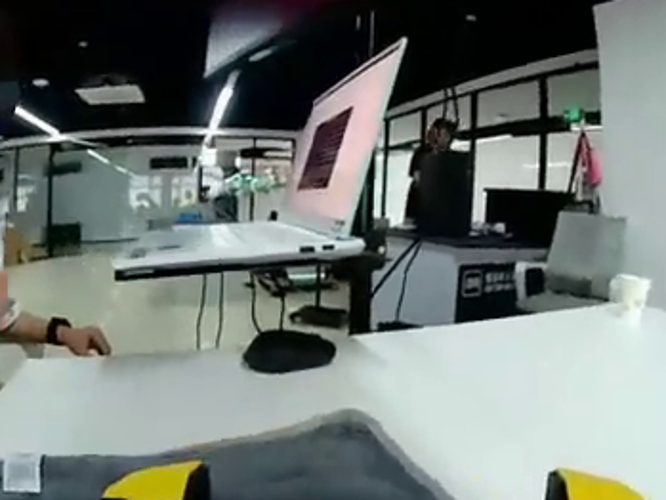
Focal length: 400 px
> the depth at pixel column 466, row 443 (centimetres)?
approx. 25.5 centimetres
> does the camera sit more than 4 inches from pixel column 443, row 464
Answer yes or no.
yes
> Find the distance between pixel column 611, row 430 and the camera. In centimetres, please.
approx. 24.9 centimetres
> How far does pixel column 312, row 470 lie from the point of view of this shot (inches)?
approx. 8.5 inches
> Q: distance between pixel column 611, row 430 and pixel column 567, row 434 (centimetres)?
approx. 4.5 centimetres
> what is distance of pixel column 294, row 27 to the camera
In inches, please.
approx. 21.2 inches
